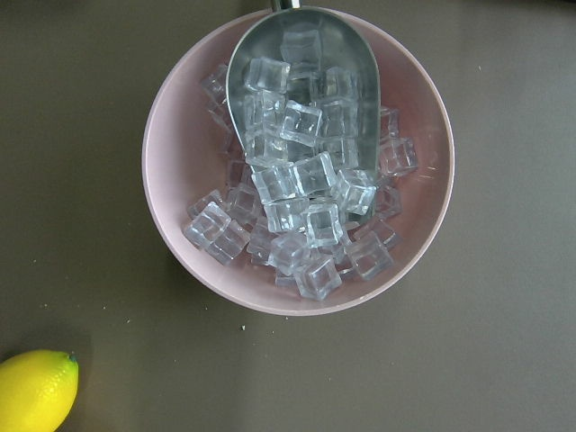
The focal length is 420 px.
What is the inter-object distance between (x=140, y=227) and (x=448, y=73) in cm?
30.6

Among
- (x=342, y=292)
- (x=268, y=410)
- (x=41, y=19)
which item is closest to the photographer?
(x=342, y=292)

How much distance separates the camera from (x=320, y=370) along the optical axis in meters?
0.357

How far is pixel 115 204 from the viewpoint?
0.367 meters

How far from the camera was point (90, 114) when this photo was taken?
1.221 ft

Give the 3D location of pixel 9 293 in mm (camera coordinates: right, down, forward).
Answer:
(-245, 69, 363)

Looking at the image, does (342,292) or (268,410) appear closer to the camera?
(342,292)

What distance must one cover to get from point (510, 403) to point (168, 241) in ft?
1.032

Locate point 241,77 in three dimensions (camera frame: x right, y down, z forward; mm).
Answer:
(-32, -91, 278)

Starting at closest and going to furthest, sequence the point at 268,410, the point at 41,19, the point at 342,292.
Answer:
the point at 342,292 → the point at 268,410 → the point at 41,19

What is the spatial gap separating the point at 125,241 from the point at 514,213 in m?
0.341

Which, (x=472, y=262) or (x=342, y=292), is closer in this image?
(x=342, y=292)

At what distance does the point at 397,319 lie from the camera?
35.9 centimetres

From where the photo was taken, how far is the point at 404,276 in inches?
14.23

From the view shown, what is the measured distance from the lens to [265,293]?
0.949 feet

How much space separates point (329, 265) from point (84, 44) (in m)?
0.299

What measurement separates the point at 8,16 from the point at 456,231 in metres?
0.449

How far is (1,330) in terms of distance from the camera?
0.361 metres

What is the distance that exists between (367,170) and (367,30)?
0.092 meters

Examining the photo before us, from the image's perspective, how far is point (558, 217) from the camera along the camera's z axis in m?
0.363

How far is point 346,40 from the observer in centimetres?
26.3

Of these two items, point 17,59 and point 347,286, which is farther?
point 17,59

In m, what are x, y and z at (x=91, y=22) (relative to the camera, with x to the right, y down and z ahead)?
(-0.180, -0.175, 0.377)
